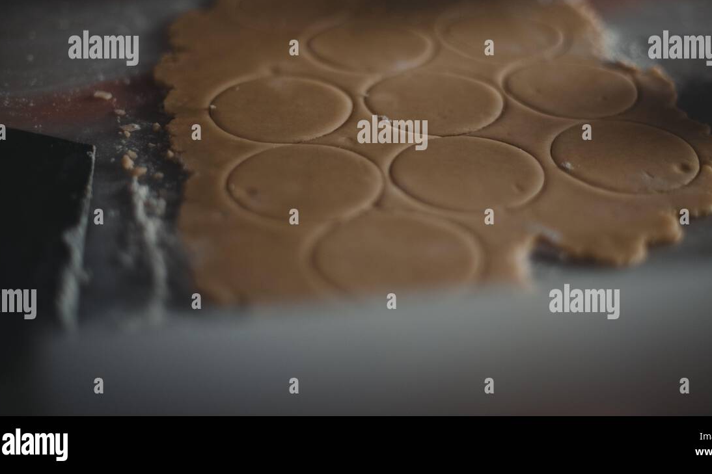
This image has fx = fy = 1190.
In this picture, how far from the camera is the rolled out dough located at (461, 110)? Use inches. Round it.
About 24 in
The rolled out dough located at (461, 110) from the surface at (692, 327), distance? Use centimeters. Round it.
About 17 cm
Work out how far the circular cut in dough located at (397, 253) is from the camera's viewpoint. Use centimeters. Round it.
About 50 cm
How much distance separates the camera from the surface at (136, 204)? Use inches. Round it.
About 21 in
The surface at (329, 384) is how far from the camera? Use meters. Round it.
About 0.46 m
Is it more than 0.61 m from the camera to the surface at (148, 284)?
No
